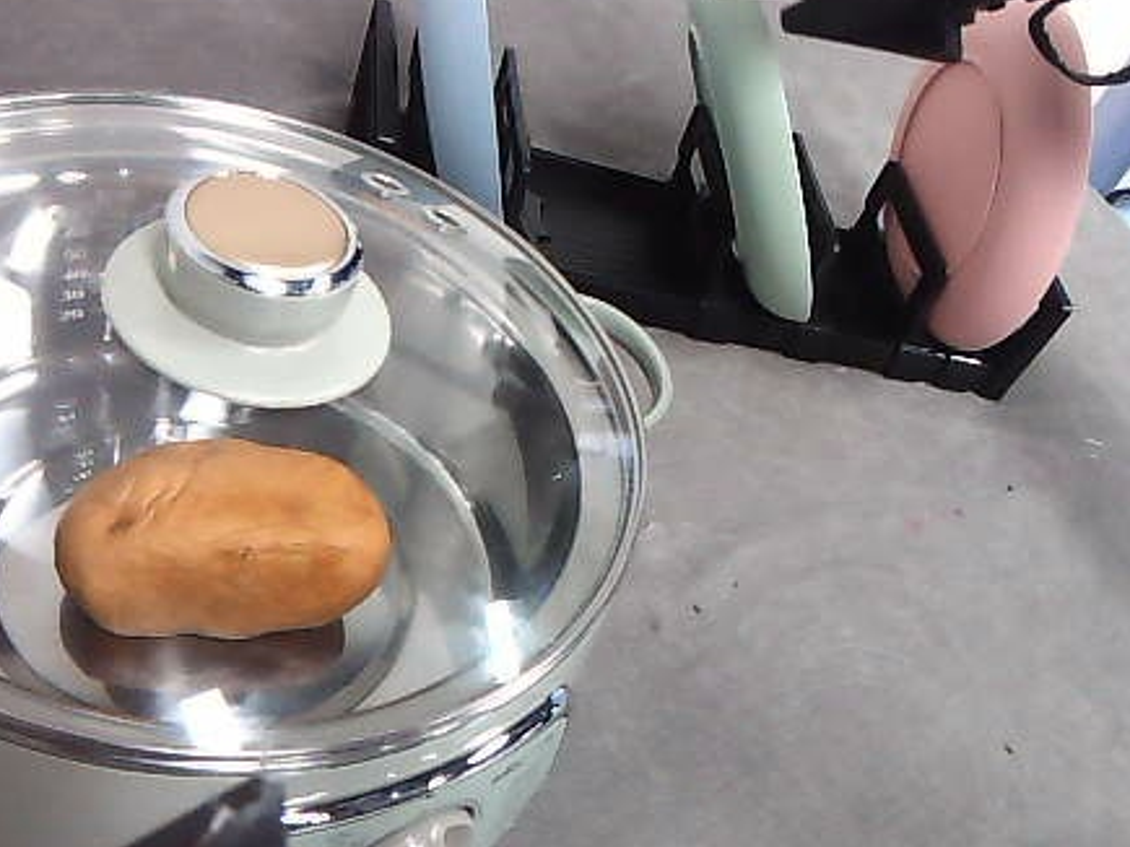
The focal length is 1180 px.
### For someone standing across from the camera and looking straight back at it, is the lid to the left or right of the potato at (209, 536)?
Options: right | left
left

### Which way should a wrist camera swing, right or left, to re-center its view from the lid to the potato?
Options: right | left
left

